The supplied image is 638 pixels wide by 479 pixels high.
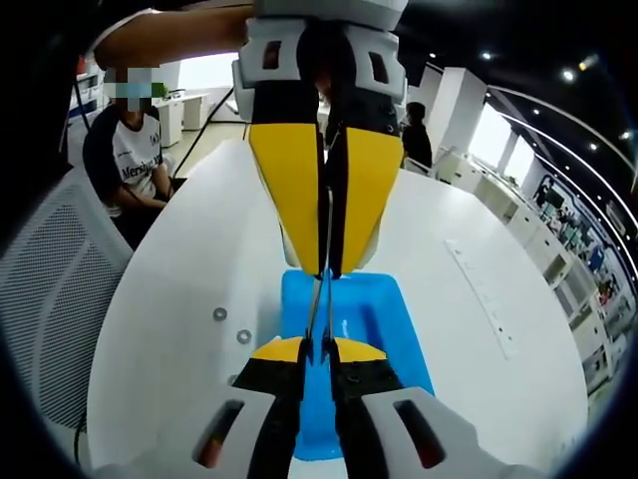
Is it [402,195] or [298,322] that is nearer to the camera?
[298,322]

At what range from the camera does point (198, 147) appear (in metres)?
2.438

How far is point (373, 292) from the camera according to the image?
0.760 feet

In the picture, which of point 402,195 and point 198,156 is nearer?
point 402,195

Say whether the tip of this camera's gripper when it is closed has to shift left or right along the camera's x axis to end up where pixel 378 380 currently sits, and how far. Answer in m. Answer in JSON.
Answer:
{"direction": "right", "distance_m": 0.018}

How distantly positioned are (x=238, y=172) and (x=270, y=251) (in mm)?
269

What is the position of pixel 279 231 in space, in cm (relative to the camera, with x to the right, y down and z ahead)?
(-6.4, -2.0, 32.0)

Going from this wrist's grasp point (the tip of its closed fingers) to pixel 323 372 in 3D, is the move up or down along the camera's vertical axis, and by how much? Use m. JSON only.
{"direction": "down", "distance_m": 0.061}

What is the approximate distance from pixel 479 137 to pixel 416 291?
16.149ft

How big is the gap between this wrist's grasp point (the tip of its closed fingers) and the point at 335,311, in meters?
0.107

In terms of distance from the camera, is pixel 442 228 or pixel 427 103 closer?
pixel 442 228

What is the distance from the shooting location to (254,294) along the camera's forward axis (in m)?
0.228

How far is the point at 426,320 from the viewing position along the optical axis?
0.818ft

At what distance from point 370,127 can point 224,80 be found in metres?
4.712

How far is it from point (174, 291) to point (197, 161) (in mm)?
2532

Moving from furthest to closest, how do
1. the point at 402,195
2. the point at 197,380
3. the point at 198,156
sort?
the point at 198,156
the point at 402,195
the point at 197,380

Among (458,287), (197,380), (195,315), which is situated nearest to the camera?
(197,380)

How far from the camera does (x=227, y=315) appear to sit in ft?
0.653

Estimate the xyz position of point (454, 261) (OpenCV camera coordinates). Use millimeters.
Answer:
(270, 37, 368)

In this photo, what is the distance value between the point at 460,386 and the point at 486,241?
0.489 metres

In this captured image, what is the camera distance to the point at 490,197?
2257mm

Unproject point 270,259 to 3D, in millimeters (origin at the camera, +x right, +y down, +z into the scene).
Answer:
(-67, 21, 272)

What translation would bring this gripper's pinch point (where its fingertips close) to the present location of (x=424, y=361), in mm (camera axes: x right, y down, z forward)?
(86, 41, 22)

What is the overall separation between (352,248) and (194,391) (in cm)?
19.1

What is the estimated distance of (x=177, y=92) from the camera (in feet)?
8.478

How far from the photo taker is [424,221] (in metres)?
0.463

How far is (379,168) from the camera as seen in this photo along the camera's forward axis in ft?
0.204
